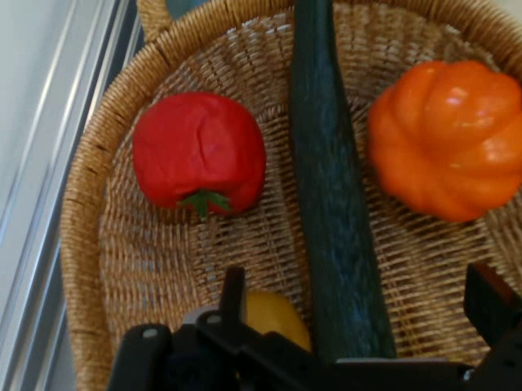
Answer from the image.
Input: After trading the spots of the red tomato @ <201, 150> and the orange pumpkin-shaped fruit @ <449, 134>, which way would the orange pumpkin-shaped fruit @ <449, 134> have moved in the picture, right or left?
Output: left
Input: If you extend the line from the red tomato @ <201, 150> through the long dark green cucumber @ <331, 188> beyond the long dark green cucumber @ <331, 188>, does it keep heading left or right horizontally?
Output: right
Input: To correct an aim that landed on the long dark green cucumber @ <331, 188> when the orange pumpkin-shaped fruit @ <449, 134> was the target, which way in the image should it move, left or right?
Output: right
